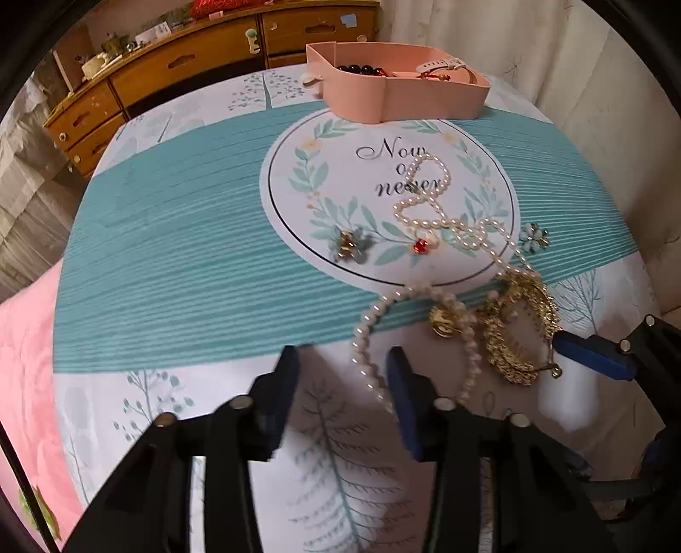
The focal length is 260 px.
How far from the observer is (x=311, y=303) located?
0.137 metres

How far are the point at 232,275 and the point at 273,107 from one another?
18.6cm

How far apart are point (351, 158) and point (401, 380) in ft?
0.519

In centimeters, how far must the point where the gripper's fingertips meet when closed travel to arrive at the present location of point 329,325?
1.7

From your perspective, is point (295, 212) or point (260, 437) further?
point (295, 212)

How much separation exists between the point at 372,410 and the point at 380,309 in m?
0.052

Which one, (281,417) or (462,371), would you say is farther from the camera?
(462,371)

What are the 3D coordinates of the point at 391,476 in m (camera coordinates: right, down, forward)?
(0.026, 0.094, 0.105)

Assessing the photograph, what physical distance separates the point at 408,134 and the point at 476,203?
8.5 cm

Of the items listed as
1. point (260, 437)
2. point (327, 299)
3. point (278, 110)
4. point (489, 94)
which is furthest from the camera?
point (489, 94)

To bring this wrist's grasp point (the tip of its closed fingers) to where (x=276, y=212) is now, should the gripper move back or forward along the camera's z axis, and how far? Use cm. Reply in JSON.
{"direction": "forward", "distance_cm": 2.8}

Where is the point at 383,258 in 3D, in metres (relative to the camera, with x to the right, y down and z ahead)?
(0.025, -0.017, 0.148)

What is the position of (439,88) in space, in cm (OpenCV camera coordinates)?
(8.9, -17.8, 16.9)

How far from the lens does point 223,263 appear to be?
5.74 inches

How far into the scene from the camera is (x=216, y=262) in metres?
0.146

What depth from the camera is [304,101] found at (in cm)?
21.3

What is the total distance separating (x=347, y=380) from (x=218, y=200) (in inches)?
5.72

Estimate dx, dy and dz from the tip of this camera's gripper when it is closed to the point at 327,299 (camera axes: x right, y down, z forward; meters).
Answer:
(-0.006, -0.029, 0.008)

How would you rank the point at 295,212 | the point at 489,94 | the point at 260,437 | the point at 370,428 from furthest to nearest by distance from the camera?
the point at 489,94 > the point at 295,212 > the point at 370,428 > the point at 260,437

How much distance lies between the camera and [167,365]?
123 millimetres

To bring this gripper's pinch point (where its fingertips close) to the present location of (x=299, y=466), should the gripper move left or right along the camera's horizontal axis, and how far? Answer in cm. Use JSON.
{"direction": "left", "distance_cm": 1.9}

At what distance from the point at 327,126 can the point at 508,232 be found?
17.0 centimetres

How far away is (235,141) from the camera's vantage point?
18.9 cm

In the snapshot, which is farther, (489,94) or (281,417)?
(489,94)

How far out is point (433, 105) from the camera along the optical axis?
0.619ft

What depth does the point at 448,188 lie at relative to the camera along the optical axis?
0.170 meters

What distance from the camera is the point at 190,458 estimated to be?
6.3 centimetres
